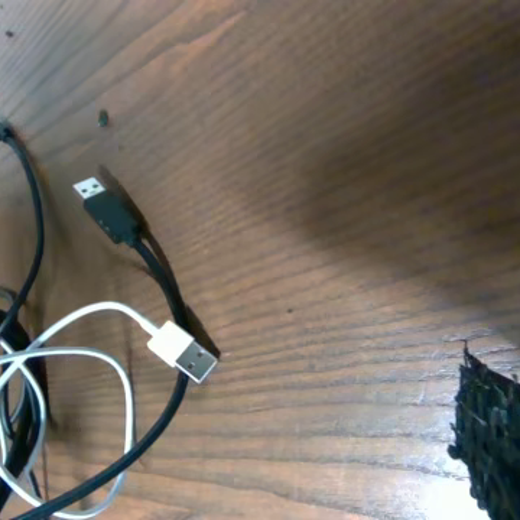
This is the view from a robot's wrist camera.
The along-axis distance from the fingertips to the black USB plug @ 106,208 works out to 13.4 centimetres.
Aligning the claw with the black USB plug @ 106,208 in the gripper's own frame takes 4.7 centimetres left and 0.2 centimetres up.
